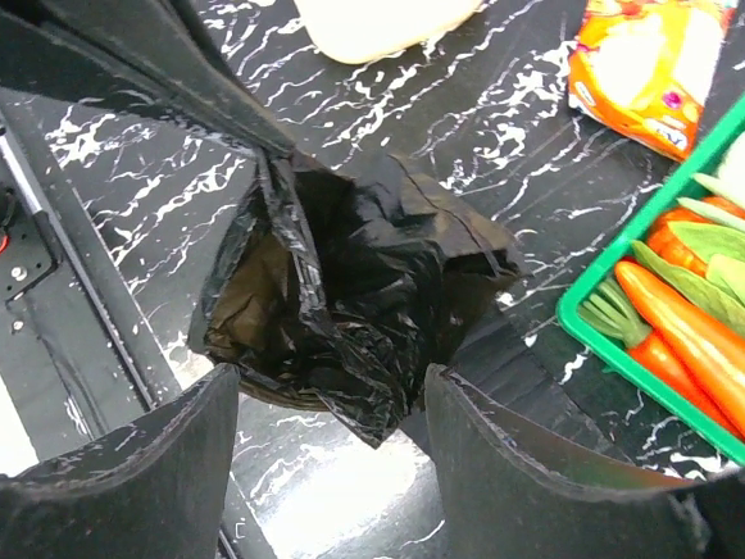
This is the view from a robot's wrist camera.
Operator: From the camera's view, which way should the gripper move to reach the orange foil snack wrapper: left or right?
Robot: Right
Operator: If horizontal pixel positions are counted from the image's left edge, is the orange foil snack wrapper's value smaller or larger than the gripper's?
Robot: Larger
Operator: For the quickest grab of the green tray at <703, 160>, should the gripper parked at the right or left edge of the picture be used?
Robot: Right
